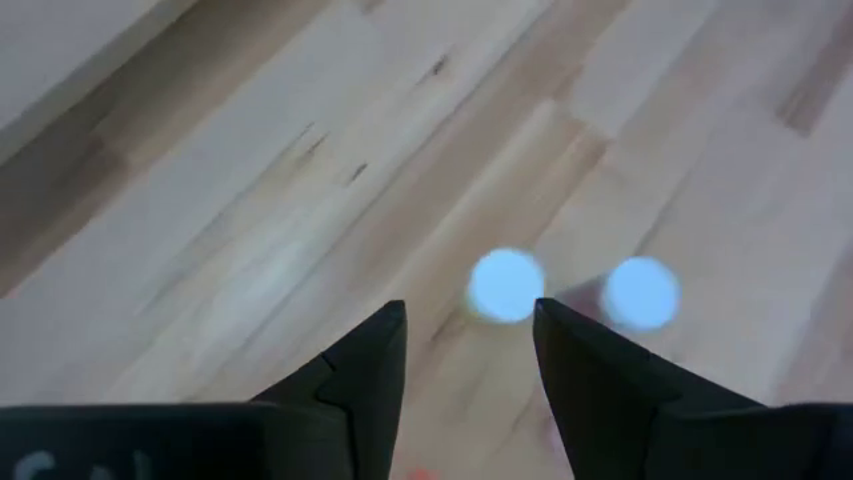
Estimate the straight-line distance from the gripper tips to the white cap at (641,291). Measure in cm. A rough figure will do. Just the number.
8
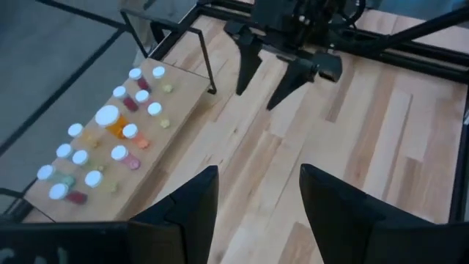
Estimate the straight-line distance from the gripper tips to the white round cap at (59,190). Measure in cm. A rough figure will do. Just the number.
42
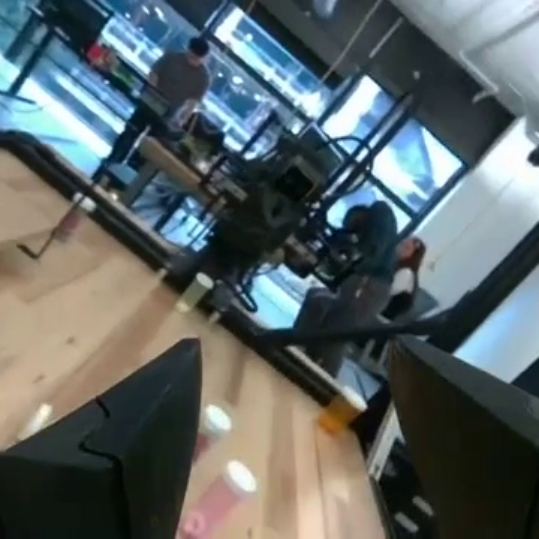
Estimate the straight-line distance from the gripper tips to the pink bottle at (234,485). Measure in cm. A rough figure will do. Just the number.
26
